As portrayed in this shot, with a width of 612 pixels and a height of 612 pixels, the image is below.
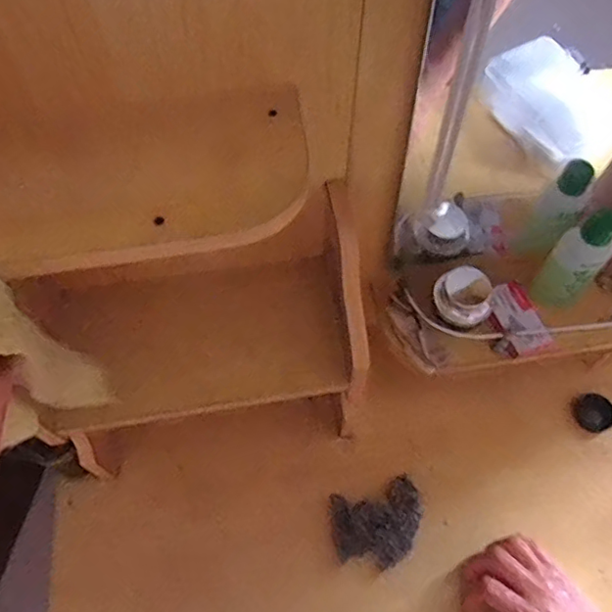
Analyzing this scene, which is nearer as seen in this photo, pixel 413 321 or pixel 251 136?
pixel 251 136

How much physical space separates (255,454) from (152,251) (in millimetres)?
346

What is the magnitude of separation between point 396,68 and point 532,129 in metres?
0.474

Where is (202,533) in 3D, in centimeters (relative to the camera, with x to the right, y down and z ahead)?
(-9.7, 21.3, 55.9)

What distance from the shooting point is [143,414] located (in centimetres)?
44.1

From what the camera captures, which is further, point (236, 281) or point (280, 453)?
point (280, 453)

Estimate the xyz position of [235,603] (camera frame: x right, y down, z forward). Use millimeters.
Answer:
(-63, 266, 537)

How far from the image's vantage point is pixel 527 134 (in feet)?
2.384

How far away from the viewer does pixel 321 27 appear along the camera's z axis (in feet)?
0.957

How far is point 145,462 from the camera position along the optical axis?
0.578 metres

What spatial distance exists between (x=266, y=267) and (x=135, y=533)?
288mm

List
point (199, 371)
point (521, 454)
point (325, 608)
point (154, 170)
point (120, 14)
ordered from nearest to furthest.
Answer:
point (120, 14) < point (154, 170) < point (199, 371) < point (325, 608) < point (521, 454)

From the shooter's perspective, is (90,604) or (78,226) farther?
(90,604)

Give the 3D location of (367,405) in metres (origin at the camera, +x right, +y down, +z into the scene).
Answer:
(0.063, 0.101, 0.592)

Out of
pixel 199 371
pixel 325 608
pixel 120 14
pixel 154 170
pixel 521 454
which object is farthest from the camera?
pixel 521 454

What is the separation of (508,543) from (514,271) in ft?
0.818

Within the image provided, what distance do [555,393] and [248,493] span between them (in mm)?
334

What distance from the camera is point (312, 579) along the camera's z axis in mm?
539

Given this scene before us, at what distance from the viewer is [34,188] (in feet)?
0.976

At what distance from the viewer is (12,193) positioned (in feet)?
0.968

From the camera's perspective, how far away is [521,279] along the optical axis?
0.564 metres

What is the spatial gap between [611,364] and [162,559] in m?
0.496

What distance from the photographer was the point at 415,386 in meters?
0.597
